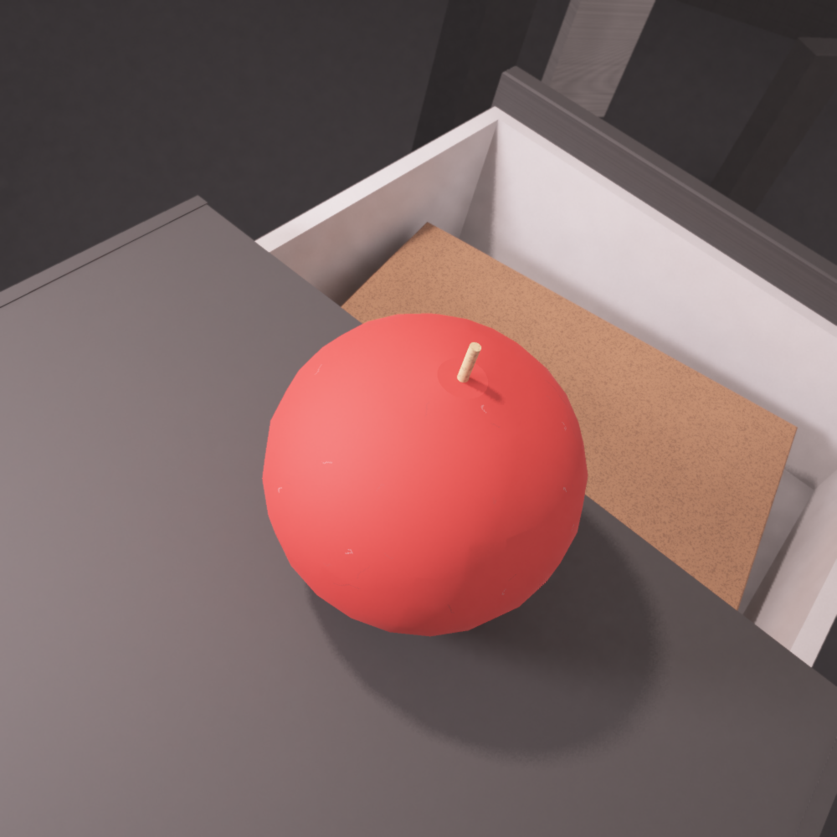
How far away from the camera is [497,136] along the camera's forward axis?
0.439 metres

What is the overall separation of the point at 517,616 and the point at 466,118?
56.47 inches

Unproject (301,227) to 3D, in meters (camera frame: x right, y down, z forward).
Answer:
(-0.049, -0.080, 0.349)

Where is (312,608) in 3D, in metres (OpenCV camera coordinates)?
(-0.028, 0.050, 0.220)

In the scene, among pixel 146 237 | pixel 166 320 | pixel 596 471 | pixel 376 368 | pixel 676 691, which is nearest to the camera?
pixel 376 368

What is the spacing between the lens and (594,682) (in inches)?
8.85

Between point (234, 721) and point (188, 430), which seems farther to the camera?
point (188, 430)

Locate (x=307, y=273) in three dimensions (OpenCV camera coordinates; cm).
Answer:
(-4.9, -6.5, 37.3)

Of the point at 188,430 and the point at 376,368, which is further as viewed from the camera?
the point at 188,430

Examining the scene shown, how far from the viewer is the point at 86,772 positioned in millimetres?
185

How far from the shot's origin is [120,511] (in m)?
0.225

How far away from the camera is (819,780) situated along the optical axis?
0.726 feet

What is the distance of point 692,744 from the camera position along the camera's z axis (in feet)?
0.723

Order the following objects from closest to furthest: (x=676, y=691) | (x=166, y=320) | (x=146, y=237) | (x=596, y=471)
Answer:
(x=676, y=691) < (x=166, y=320) < (x=146, y=237) < (x=596, y=471)

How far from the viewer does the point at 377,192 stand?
1.239 feet

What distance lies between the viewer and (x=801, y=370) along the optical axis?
15.88 inches

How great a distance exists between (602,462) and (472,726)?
169 mm

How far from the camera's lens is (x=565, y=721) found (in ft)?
0.710

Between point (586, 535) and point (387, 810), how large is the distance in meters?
0.100

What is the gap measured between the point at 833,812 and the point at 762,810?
1.481m

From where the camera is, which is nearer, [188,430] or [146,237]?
[188,430]

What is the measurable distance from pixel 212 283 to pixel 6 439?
85 mm

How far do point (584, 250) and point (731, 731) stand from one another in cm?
28.0
